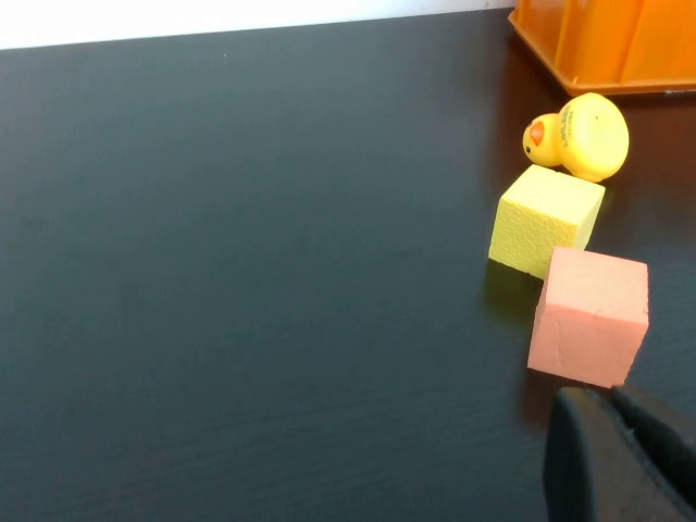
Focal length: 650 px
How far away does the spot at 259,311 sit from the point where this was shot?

27.3 cm

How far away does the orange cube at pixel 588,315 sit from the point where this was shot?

22.5 cm

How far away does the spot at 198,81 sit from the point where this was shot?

44.2 cm

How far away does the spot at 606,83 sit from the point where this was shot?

40.9 cm

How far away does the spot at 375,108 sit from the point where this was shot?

40.8 cm

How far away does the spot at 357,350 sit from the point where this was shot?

25.6 cm

